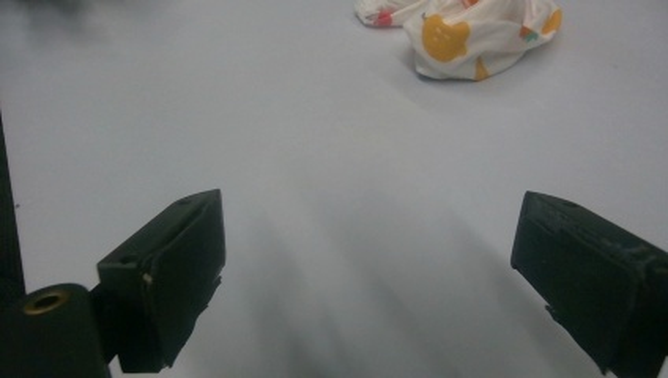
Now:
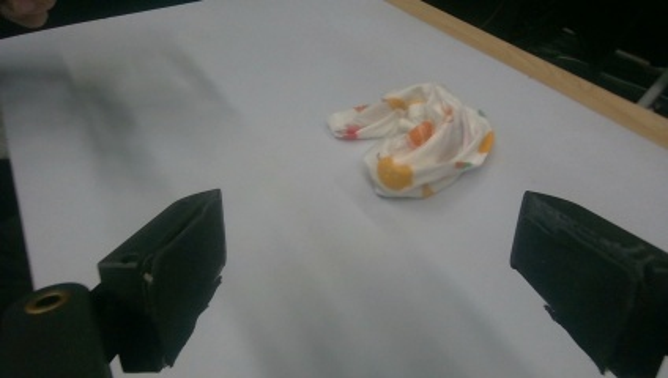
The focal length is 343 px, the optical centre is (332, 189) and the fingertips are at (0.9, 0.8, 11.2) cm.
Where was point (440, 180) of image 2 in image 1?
[499, 56]
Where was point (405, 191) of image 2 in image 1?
[457, 64]
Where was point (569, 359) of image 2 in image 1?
out of view
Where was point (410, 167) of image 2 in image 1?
[466, 23]
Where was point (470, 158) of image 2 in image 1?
[535, 32]
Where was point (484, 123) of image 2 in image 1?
[549, 1]
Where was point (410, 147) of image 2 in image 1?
[463, 4]
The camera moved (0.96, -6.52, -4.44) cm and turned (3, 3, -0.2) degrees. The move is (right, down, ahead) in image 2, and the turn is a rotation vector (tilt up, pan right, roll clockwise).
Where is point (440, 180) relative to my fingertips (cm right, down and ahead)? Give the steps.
Same point in image 1: (499, 56)
Lens distortion: small
With the camera's turn undone = (499, 56) rotated by (-3, -3, 0.2) degrees = (475, 80)
Disparity in y = 80 - 180 = -100 px
Pixels from centre = 80 - 189 = -109 px
Depth = (focal length × move down - pixels from centre × move ahead) / disparity = (343 × (-6.52) - (-109) × (-4.44)) / (-100) = (-2236.36 - 483.96) / (-100) = -2720.32 / (-100) = 27.2 cm
Right of the camera = (x - centre x) × depth / focal length = (440 - 332) × 27.2 / 343 = 8.6 cm
Down from the camera = (y - centre y) × depth / focal length = (180 - 189) × 27.2 / 343 = -0.7 cm
Offset = (right, down, depth) - fingertips = (8.6, -0.7, 27.2) - (0.9, 0.8, 11.2) = (7.7, -1.5, 16.0) cm
Between the fingers? no
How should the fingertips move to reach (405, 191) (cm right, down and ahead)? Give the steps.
Same point in image 1: (457, 64)
Lens distortion: small
With the camera's turn undone = (457, 64) rotated by (-3, -3, 0.2) degrees = (435, 86)
Disparity in y = 86 - 191 = -105 px
Pixels from centre = 86 - 189 = -103 px
Depth = (focal length × move down - pixels from centre × move ahead) / disparity = (343 × (-6.52) - (-103) × (-4.44)) / (-105) = (-2236.36 - 457.32) / (-105) = -2693.68 / (-105) = 25.7 cm
Right of the camera = (x - centre x) × depth / focal length = (405 - 332) × 25.7 / 343 = 5.5 cm
Down from the camera = (y - centre y) × depth / focal length = (191 - 189) × 25.7 / 343 = 0.1 cm
Offset = (right, down, depth) - fingertips = (5.5, 0.1, 25.7) - (0.9, 0.8, 11.2) = (4.6, -0.7, 14.5) cm
Between the fingers? no
